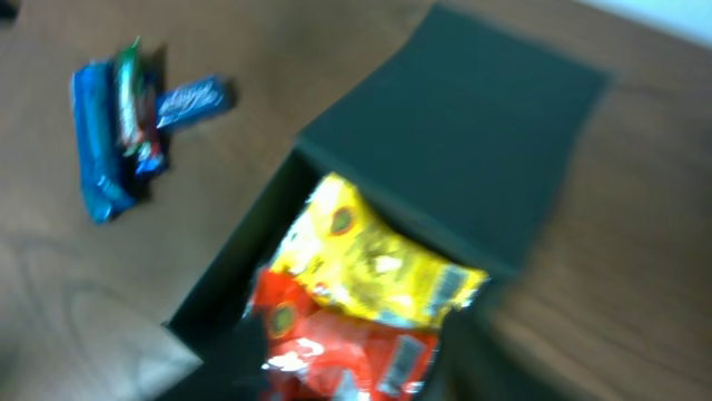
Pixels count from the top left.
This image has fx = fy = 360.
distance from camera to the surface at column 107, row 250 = 394 mm.
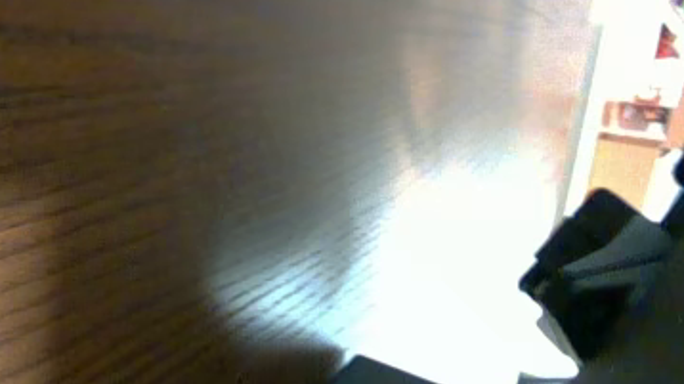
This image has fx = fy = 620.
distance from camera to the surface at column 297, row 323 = 246 mm.
